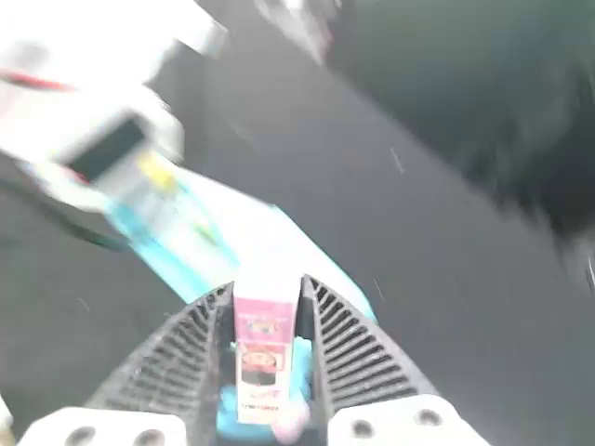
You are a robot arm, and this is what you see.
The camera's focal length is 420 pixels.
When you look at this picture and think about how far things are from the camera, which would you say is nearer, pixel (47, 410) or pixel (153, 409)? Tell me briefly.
Of pixel (47, 410) and pixel (153, 409), the one in front from the camera's view is pixel (153, 409).
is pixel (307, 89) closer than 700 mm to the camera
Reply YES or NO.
YES
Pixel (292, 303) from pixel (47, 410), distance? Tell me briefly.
Taking depth into account, pixel (292, 303) and pixel (47, 410) are 238 mm apart.
